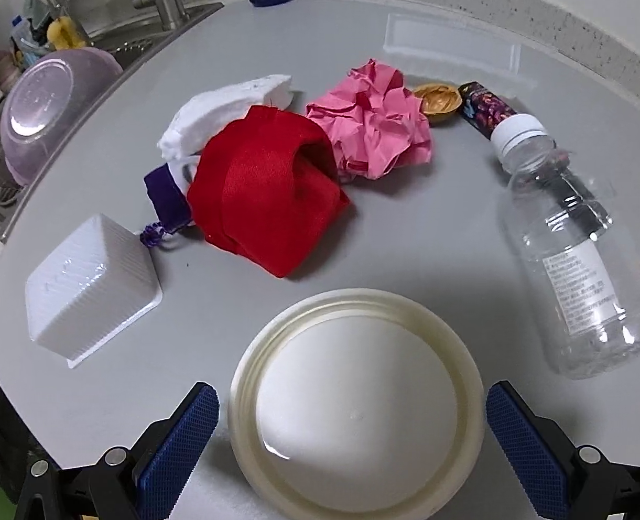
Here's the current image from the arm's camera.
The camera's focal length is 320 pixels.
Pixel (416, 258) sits 14 centimetres from the camera.
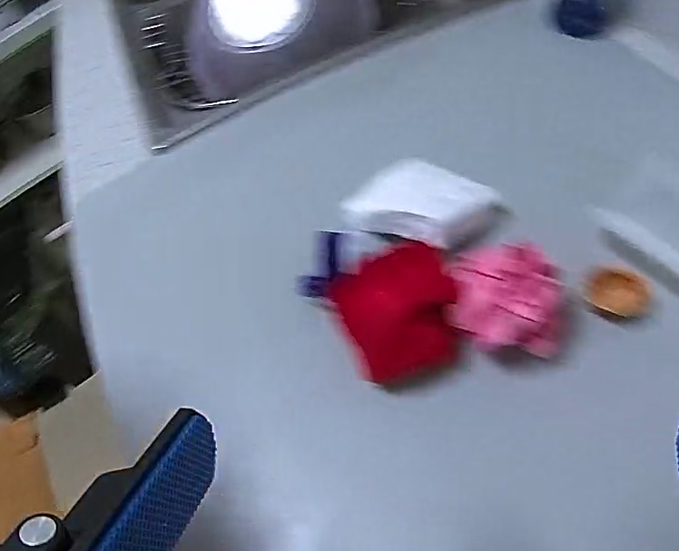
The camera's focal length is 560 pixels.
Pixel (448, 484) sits 26 centimetres from the camera.
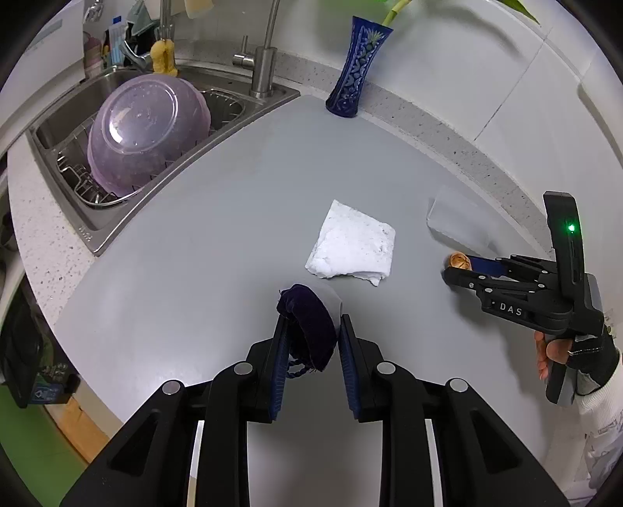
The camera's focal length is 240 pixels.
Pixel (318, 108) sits 34 centimetres from the camera.
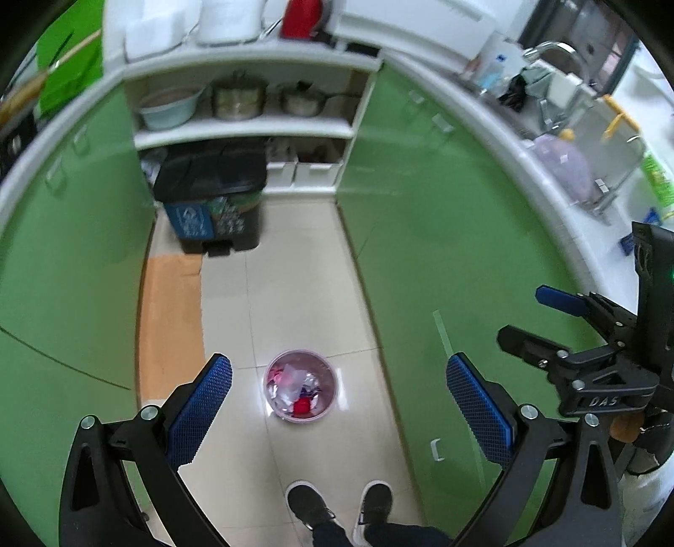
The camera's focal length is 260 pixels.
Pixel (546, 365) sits 11 centimetres from the camera.
